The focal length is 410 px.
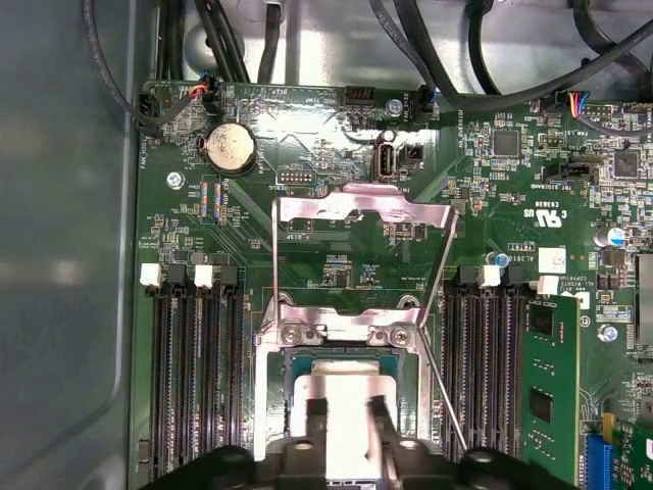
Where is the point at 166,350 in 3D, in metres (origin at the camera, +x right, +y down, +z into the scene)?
(-0.066, 0.043, 0.169)

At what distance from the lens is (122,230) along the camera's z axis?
166 millimetres

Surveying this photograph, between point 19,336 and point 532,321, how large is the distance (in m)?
0.179

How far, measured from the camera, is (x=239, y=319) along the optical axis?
0.172m

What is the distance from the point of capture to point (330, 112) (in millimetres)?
179

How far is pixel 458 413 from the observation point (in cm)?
17.6

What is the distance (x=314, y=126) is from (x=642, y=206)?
15.6 centimetres

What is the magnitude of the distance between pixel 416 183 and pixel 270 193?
0.212ft

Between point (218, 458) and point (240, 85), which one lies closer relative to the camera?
point (218, 458)

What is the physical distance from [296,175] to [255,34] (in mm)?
77

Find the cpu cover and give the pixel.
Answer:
(357, 208)

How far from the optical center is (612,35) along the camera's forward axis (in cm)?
20.3

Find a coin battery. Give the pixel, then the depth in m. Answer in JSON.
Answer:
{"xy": [231, 148], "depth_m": 0.170}

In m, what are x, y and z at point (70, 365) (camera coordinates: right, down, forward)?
(-0.083, 0.038, 0.131)

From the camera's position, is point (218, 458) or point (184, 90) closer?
point (218, 458)

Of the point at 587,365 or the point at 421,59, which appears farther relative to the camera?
the point at 587,365

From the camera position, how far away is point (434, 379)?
17.6 centimetres

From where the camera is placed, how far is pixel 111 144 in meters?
0.155

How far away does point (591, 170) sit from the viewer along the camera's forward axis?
17.5 centimetres
